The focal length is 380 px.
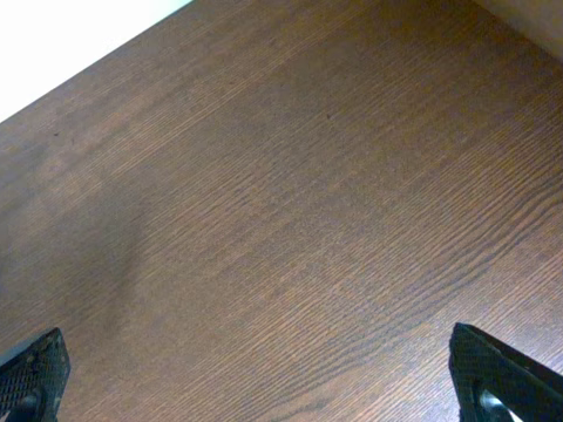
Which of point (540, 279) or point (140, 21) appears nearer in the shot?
point (540, 279)

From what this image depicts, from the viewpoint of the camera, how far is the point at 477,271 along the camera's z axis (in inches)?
12.58

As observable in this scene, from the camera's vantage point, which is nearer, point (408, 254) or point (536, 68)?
point (408, 254)

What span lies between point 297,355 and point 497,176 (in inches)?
9.14

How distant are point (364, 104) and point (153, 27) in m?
0.261

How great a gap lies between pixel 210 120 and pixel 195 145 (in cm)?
3.2

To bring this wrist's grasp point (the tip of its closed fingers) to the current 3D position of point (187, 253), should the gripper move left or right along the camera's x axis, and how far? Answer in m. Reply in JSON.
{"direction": "left", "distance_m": 0.076}

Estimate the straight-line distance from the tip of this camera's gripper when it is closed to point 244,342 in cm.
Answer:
22.4

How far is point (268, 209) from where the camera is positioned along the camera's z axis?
34.6cm

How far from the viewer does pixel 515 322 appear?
1.000 ft

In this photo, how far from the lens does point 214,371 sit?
0.299m

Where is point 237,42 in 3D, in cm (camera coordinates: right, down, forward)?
(-4.9, -18.6, 41.6)

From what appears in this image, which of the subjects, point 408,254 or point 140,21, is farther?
point 140,21

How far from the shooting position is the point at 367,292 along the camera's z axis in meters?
0.316

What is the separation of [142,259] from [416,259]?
23.7 cm

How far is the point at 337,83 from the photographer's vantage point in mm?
390

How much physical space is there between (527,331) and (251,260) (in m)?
0.218

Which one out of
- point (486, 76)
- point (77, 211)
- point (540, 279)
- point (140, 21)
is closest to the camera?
point (540, 279)

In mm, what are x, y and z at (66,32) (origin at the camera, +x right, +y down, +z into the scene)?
(-221, -184, 370)

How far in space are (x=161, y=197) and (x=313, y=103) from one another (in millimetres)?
176

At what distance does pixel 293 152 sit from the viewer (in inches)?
14.35

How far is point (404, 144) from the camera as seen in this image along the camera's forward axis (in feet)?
1.189

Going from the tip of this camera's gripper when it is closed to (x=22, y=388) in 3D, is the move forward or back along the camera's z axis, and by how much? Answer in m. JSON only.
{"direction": "back", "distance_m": 0.021}

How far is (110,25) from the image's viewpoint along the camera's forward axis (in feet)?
1.303

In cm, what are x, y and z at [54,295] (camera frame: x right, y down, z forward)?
(-20.4, 7.7, 32.5)

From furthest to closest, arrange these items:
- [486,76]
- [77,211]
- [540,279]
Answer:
[486,76], [77,211], [540,279]

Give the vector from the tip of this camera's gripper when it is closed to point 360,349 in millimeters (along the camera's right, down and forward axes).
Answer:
(69, 74, 207)
